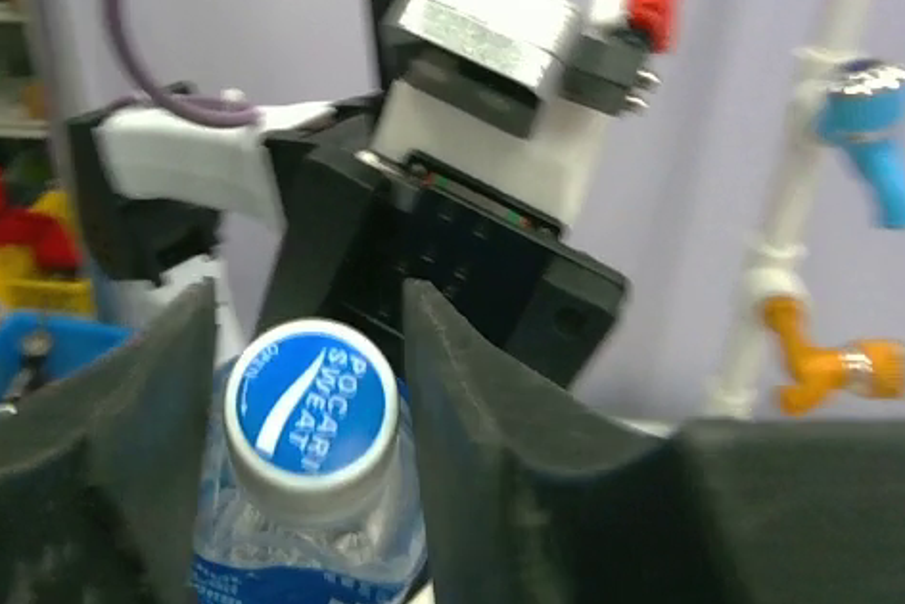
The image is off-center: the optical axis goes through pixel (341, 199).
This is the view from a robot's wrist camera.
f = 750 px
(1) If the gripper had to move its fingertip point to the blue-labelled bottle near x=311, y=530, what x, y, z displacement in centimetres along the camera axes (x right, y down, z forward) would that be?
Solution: (0.1, 3.9, -1.7)
